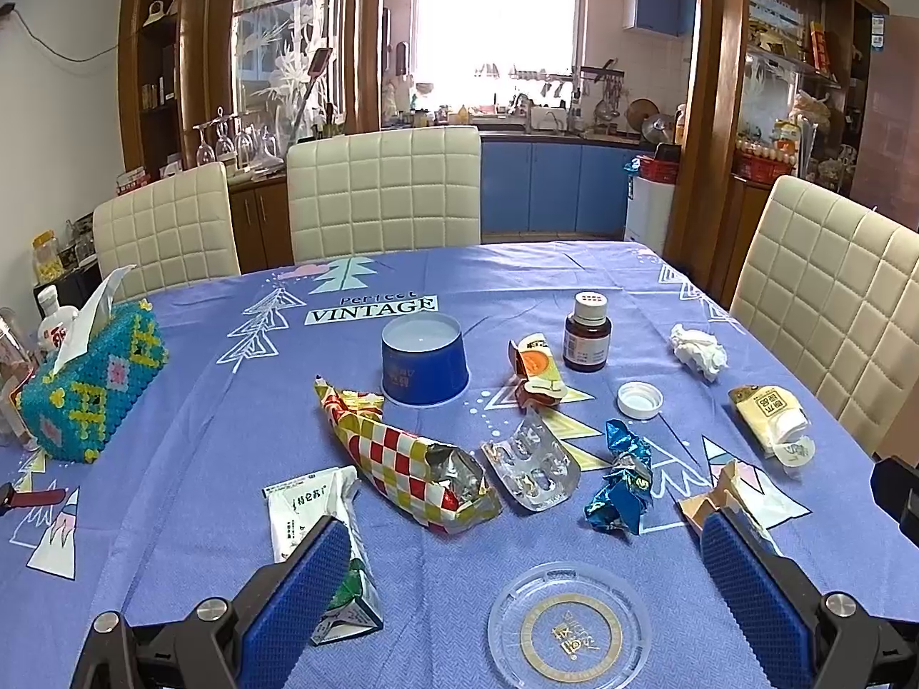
**Viewed upside down, would the brown medicine bottle seen at (587, 329) look lower in the photo than the blue foil wrapper seen at (618, 506)?
Options: no | yes**
yes

**Plotting raw top-origin pixel (x, y) centers on a standard y-up chart, which point sits nearer the chart's top, the brown medicine bottle seen at (587, 329) or the blue foil wrapper seen at (618, 506)?
Options: the brown medicine bottle | the blue foil wrapper**
the blue foil wrapper

